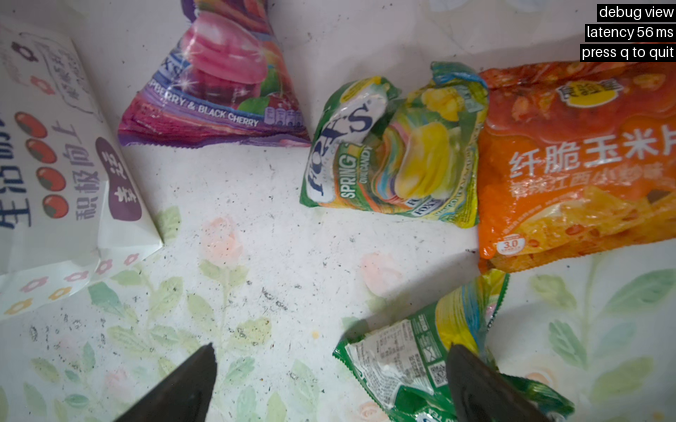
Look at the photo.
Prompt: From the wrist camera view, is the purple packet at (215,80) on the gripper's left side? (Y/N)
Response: Y

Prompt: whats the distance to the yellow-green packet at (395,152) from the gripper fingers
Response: ~0.101 meters

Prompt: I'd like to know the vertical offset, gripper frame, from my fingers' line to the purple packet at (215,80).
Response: Up 0.096 meters

